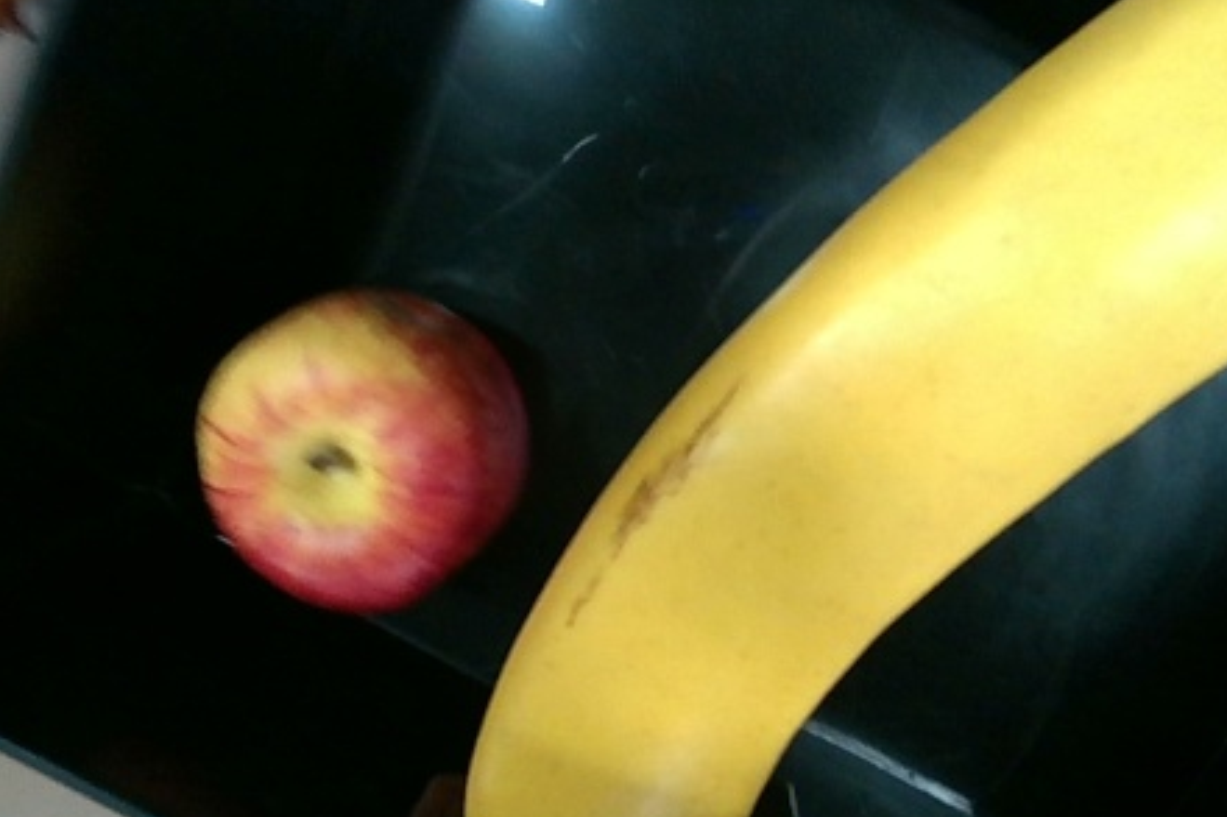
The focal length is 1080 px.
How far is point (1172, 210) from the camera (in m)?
0.100
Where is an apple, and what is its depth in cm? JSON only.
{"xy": [361, 428], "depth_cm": 22.9}
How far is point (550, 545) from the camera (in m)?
0.302
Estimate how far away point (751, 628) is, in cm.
11.9
